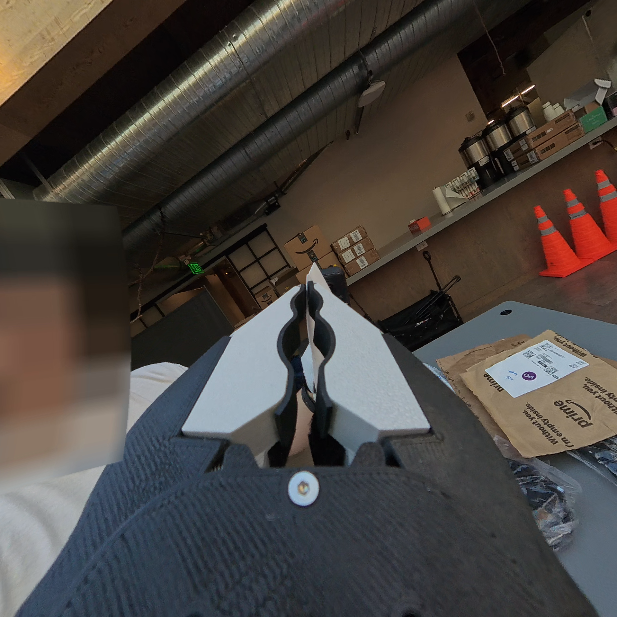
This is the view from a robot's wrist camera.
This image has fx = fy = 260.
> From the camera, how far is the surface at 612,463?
0.39m
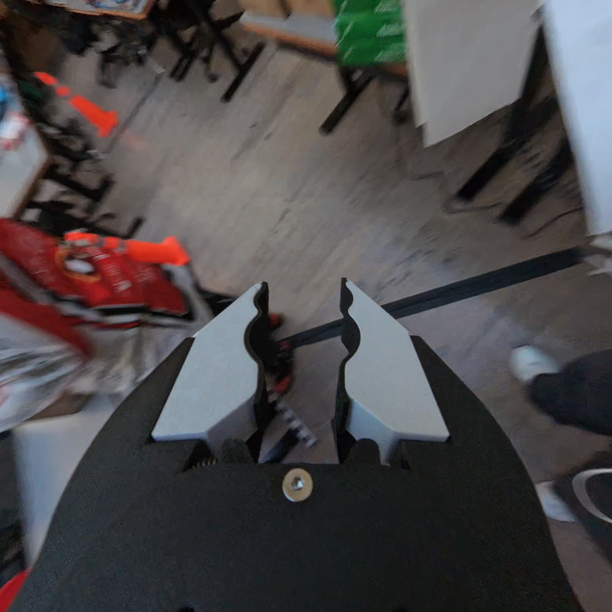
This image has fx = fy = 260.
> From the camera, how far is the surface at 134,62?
3.57m
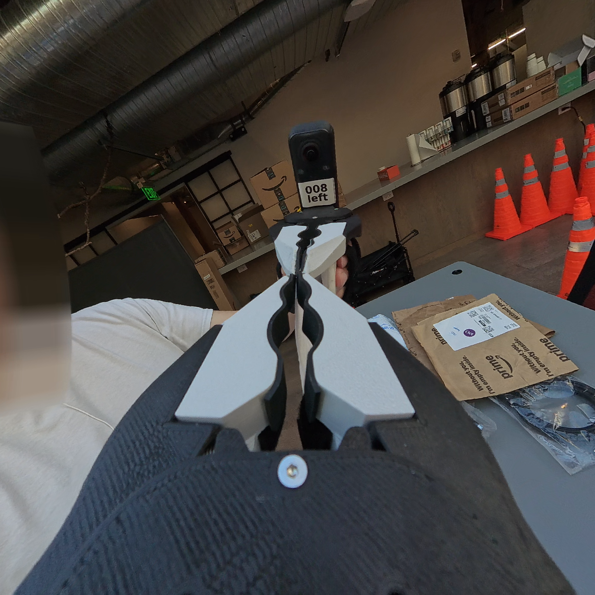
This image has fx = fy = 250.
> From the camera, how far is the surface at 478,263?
2.51m
